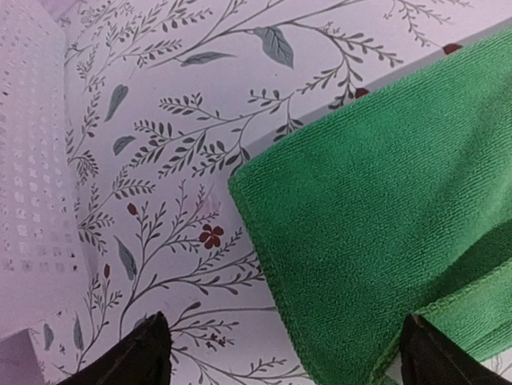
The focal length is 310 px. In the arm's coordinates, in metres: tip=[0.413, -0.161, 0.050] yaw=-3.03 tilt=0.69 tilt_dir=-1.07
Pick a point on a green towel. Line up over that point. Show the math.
Green towel: pixel (424, 201)
Spot straight below the gripper: (310, 310)
Error right in the image ≈ 0.052 m
Error up in the image ≈ 0.047 m
Image right, in the arm's axes = (cos(yaw), sin(yaw)) = (cos(-3.03), sin(-3.03)) = (-0.994, -0.111)
Image up, in the arm's axes = (-sin(yaw), cos(yaw)) = (0.111, -0.994)
Move = error right × image right + error up × image up = 0.052 × (-0.994, -0.111) + 0.047 × (0.111, -0.994) = (-0.046, -0.052) m
New position = tip + move = (0.413, -0.161) + (-0.046, -0.052) = (0.367, -0.213) m
Distance to move = √((-0.046)² + (-0.052)²) = 0.069 m
Lined up before the move (within 0.02 m)? 0.069 ≥ 0.02, so no
